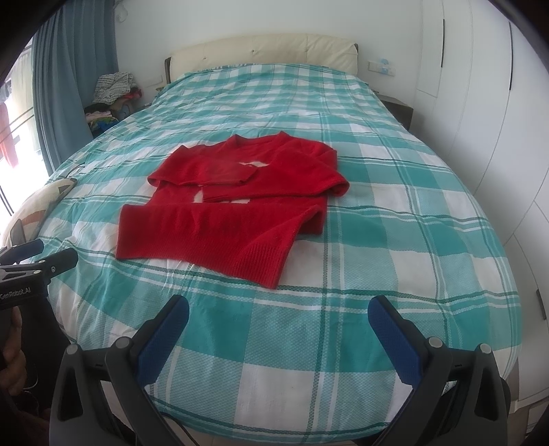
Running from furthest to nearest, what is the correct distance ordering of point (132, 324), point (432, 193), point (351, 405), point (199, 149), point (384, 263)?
1. point (199, 149)
2. point (432, 193)
3. point (384, 263)
4. point (132, 324)
5. point (351, 405)

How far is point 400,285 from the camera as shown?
0.235 metres

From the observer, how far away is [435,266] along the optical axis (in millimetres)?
252

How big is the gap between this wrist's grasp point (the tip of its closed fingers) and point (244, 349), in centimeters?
11.4

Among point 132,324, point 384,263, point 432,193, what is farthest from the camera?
point 432,193

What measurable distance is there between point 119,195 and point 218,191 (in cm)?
28.2

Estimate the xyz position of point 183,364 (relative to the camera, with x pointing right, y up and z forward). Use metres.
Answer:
(-0.102, -0.140, 0.183)

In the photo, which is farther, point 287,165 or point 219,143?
point 219,143

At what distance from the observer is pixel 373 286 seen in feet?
0.779

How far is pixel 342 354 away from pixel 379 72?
2085 millimetres

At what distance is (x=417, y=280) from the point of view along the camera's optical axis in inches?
9.42

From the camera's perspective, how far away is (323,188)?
350 millimetres

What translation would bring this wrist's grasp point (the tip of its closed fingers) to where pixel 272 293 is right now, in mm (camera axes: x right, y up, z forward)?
(-6, -30, 109)

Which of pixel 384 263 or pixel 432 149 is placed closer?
pixel 384 263

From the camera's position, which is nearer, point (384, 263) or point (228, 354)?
point (228, 354)

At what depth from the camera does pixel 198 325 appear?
0.697 feet

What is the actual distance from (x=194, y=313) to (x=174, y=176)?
325 mm

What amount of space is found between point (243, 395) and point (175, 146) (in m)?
0.634

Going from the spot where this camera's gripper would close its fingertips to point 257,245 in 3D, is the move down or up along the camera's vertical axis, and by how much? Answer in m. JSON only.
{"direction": "up", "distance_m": 0.025}

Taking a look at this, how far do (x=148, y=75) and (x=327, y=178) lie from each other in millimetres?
2420

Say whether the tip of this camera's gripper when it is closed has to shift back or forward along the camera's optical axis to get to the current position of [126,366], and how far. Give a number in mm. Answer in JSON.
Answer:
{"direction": "back", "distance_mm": 79}

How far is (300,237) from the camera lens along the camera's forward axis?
0.974 ft

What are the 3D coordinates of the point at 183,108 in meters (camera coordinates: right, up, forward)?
(-0.540, 0.738, 0.977)

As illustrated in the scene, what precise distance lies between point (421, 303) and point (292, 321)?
171 mm

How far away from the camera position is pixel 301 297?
0.234m

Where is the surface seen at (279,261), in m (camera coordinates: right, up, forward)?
(0.003, -0.029, 0.238)

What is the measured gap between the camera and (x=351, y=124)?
23.81 inches
